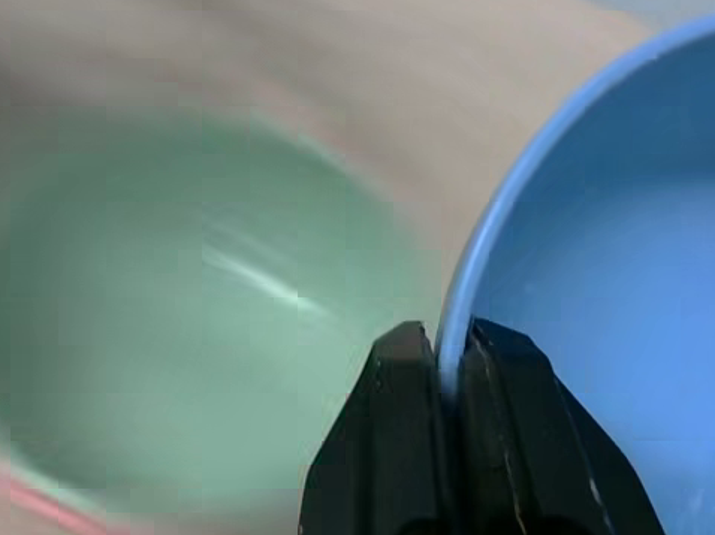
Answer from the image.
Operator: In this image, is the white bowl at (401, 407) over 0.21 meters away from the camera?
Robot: No white bowl visible
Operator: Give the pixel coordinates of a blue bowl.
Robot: (693, 275)
